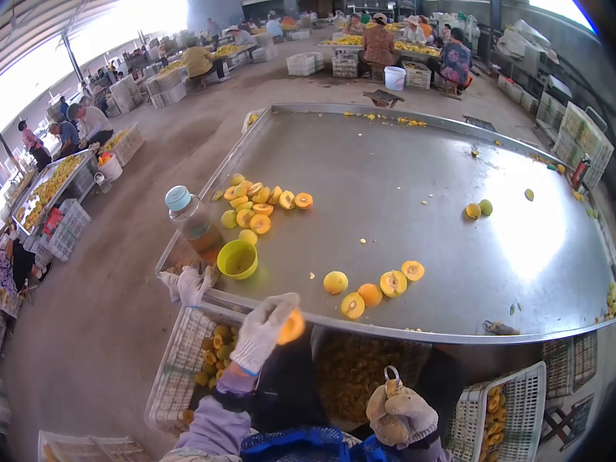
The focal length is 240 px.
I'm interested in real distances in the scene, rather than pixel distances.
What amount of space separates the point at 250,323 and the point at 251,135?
0.937m

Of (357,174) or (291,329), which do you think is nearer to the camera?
(291,329)

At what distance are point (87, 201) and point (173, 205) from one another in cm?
247.9

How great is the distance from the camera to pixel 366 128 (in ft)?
3.447

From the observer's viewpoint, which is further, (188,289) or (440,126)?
(440,126)

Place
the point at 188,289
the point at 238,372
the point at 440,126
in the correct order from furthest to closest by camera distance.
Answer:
the point at 440,126
the point at 188,289
the point at 238,372

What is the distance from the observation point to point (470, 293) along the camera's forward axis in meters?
0.546

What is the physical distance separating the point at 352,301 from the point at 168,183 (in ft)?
5.804

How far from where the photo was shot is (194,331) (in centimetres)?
77.3

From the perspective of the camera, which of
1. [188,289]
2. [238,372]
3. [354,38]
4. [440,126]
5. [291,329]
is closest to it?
[238,372]

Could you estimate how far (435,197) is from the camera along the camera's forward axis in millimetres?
762

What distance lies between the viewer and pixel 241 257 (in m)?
0.654

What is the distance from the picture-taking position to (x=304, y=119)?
3.774 feet

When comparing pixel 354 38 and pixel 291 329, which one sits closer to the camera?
pixel 291 329

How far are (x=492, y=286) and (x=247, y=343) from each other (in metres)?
0.692

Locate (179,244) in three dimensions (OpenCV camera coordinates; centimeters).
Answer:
(-43.1, 4.7, 71.5)

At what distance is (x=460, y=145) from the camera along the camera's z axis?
3.138ft

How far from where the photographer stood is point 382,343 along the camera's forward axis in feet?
2.782

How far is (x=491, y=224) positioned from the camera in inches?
26.50

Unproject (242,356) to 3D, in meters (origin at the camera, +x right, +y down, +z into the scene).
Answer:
(-0.097, 0.192, 0.315)

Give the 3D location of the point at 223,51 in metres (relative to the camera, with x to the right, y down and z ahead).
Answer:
(-1.453, -3.255, 3.156)

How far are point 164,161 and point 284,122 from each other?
1437mm

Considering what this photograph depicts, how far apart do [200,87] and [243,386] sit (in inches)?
165.90
